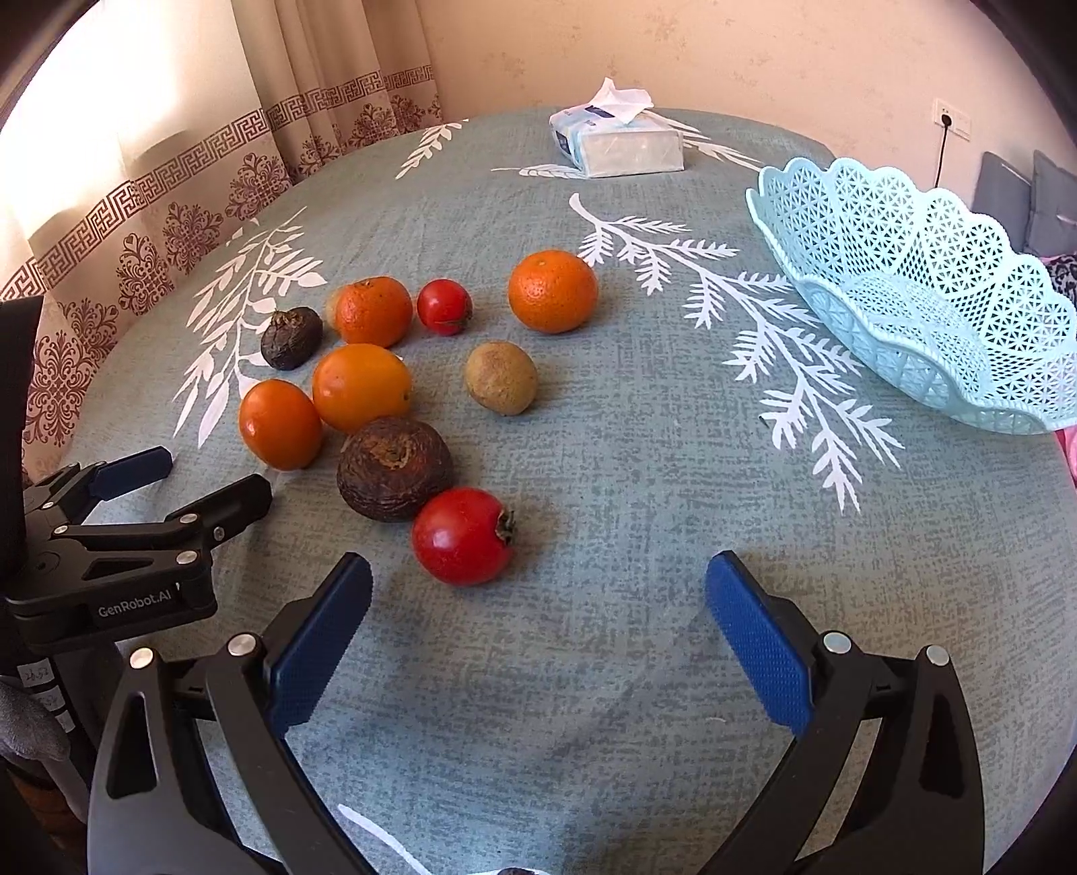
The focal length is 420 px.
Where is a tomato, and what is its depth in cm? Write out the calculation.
Location: (462, 536)
Endpoints: (462, 487), (462, 585)
Apparent span = 585 - 487 = 98 px
Actual span ≈ 2.7 cm
Distance from the camera = focal length × actual span / apparent span = 420 × 2.7 / 98 = 11.6 cm
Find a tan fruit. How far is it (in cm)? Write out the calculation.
Location: (499, 371)
Endpoints: (468, 360), (535, 394)
Apparent span = √((535 - 468)² + (394 - 360)²) = 75 px
Actual span ≈ 2.7 cm
Distance from the camera = focal length × actual span / apparent span = 420 × 2.7 / 75 = 15.1 cm
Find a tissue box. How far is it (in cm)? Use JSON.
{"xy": [604, 147], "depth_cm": 27.0}
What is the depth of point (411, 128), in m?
0.868
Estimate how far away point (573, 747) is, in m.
0.082
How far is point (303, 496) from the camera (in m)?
0.147
